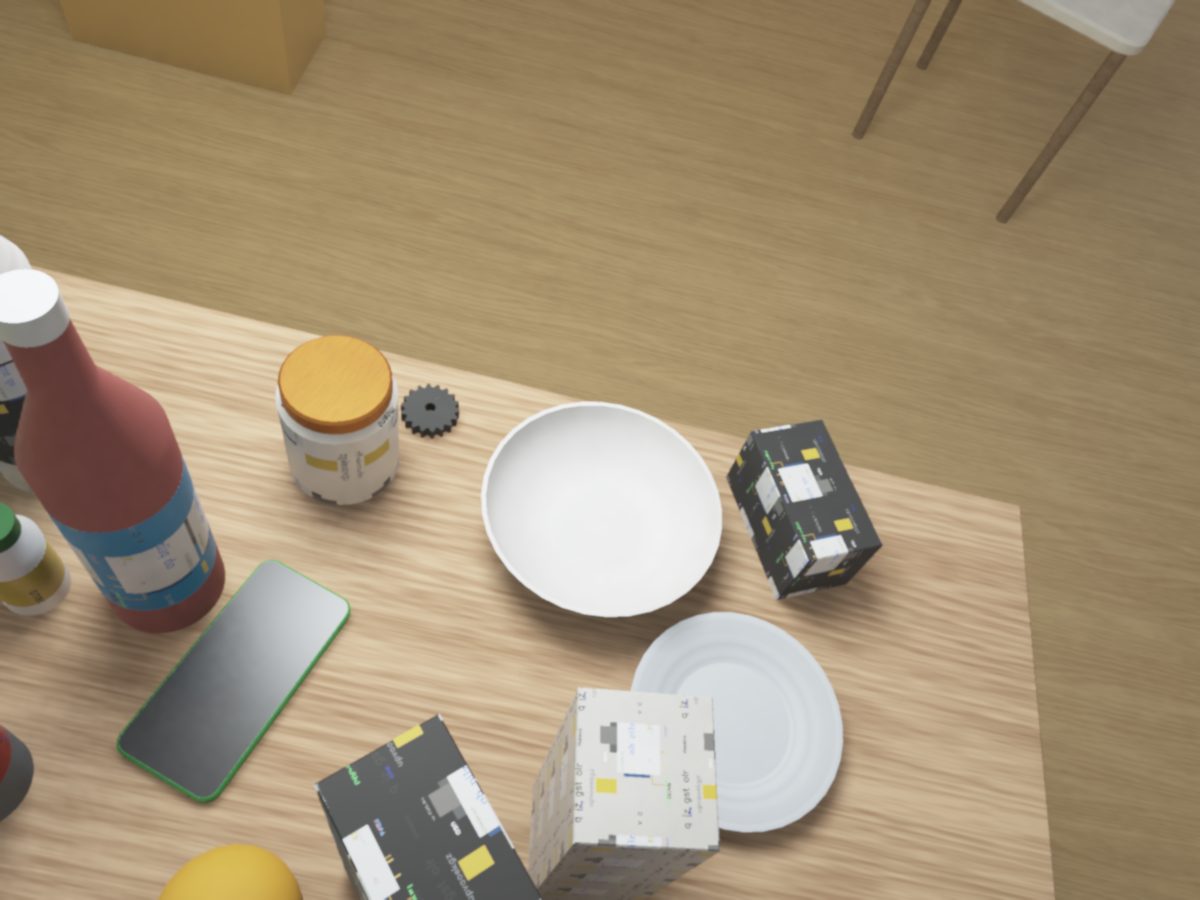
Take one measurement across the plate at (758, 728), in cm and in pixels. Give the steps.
Real span: about 15.1 cm
Edges: (687, 619), (810, 808)
Span in pixels = sqrt((810 - 687)^2 + (808 - 619)^2) = 225 px
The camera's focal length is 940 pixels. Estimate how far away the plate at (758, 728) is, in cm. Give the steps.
Distance = focal length * real span / span in pixels = 940 * 15.1 / 225 = 63.1 cm
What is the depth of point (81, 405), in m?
0.457
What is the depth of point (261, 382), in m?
0.758
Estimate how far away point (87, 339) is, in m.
0.752
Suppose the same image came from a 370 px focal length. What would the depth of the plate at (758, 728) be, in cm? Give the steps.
Distance = focal length * real span / span in pixels = 370 * 15.1 / 225 = 24.8 cm
